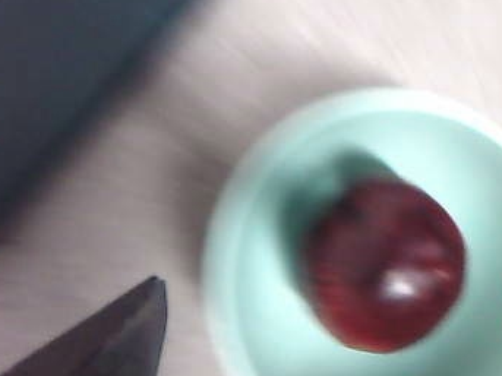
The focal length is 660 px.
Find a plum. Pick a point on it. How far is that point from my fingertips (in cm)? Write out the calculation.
Where the fingertips would meet: at (348, 292), depth ≈ 12.3 cm
Plum: at (385, 249), depth ≈ 21.0 cm
Ahead = object depth - fingertip depth = 21.0 - 12.3 = 8.7 cm
Right of the fingertips ≈ 1.2 cm
Down from the fingertips ≈ 0.7 cm
Distance = √(ahead² + right² + down²) = √(8.7² + 1.2² + 0.7²) = 8.8 cm
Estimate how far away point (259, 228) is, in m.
0.254
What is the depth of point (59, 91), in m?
0.258
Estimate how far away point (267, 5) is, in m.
0.278
